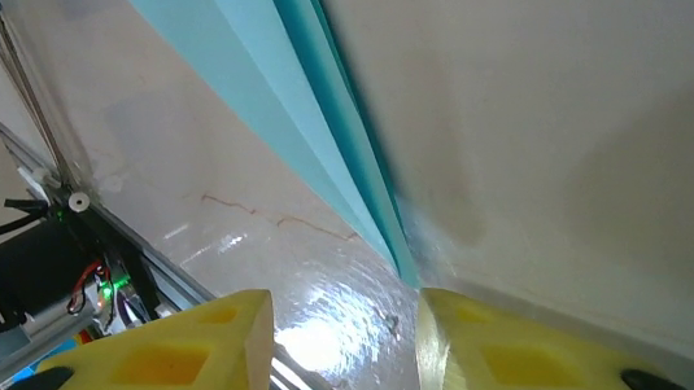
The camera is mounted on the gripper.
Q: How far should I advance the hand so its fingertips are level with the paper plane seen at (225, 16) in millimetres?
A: Roughly 41 millimetres.
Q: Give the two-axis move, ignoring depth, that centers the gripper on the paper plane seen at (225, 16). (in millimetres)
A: 26 millimetres to the left; 45 millimetres up.
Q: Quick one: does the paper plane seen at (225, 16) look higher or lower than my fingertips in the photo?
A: Higher.
